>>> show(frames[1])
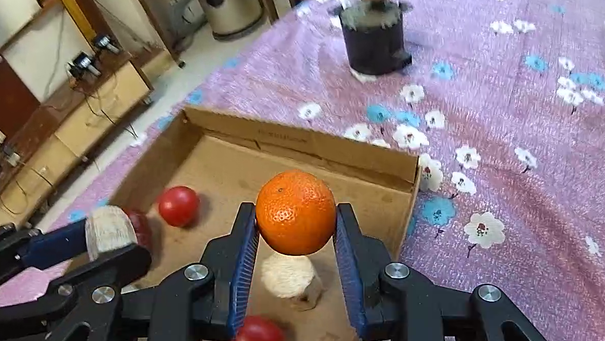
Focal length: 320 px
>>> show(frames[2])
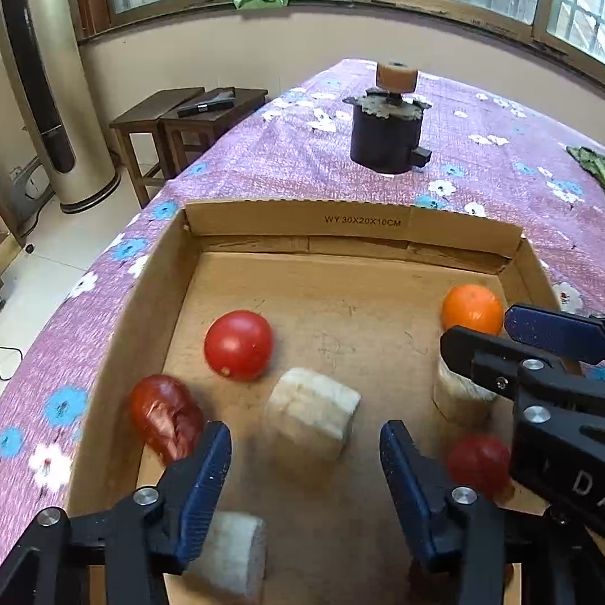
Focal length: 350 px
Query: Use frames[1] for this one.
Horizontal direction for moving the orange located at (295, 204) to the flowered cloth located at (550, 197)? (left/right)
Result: right
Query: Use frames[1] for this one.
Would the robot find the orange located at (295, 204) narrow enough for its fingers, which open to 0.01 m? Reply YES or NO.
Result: NO
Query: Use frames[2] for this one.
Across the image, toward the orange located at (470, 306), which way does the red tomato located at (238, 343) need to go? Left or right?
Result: right
